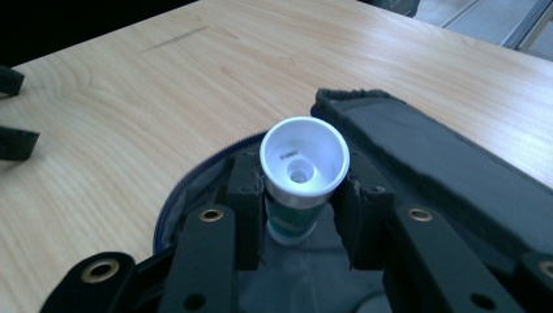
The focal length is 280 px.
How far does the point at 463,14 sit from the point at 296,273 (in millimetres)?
2268

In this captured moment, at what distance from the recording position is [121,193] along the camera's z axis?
192mm

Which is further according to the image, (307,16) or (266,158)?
(307,16)

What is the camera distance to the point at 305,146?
9.9cm

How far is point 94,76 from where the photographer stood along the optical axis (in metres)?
0.283

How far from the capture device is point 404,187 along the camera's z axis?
0.153 m

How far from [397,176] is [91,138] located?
22.7cm

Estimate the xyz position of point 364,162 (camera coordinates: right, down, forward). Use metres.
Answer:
(0.029, 0.002, 0.092)

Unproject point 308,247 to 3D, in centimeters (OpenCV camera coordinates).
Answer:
(1.8, 5.1, 15.8)

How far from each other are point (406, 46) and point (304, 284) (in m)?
0.290

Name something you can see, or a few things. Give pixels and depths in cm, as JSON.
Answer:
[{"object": "little tube", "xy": [301, 171], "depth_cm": 10.2}]

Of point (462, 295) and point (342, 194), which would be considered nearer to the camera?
point (462, 295)

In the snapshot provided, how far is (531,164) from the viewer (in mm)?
208

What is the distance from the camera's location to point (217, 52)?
1.018ft

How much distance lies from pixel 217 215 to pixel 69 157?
7.95 inches

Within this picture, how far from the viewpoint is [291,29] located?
34.6 centimetres

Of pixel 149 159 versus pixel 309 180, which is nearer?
pixel 309 180

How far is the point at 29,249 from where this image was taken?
0.167 m
